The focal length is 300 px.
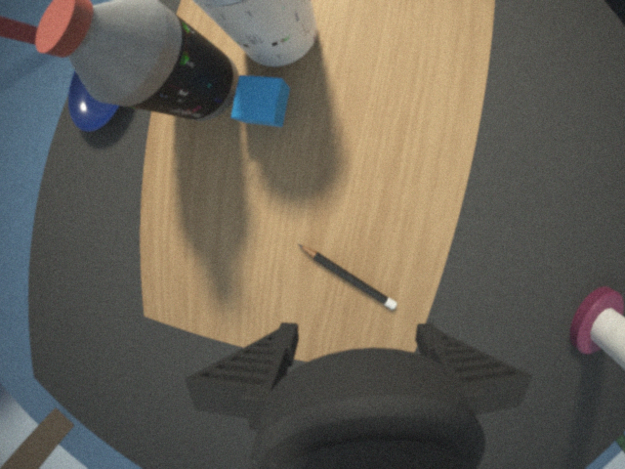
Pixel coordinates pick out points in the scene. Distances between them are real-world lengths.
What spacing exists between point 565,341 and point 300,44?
433mm

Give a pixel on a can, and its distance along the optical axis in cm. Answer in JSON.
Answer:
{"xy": [266, 27], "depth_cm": 15.0}

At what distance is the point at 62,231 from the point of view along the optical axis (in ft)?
0.972

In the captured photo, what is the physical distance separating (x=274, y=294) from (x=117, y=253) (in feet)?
0.621

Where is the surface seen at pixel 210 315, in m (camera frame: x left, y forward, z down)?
(0.107, 0.293, 0.083)

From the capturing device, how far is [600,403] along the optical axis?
0.923 ft

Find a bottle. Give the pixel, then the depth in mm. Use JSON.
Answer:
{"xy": [140, 57], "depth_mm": 116}

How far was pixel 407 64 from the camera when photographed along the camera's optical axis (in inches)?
8.50

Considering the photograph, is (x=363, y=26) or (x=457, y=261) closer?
(x=363, y=26)

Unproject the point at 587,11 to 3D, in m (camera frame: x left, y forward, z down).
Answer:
(-0.301, 0.163, -0.257)

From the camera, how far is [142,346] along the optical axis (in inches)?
12.60

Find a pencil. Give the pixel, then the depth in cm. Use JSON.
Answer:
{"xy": [350, 277], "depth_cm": 25.9}

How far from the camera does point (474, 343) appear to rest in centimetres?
27.1

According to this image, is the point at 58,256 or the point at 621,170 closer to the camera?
the point at 621,170

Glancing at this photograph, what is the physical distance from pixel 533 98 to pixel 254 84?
250 mm

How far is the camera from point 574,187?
8.63 inches

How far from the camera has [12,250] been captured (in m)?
1.426

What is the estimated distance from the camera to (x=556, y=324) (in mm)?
257

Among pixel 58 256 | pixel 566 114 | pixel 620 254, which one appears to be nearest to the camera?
pixel 566 114

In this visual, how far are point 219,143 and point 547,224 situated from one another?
324 millimetres

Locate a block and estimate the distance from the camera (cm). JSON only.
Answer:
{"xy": [261, 101], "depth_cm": 20.5}
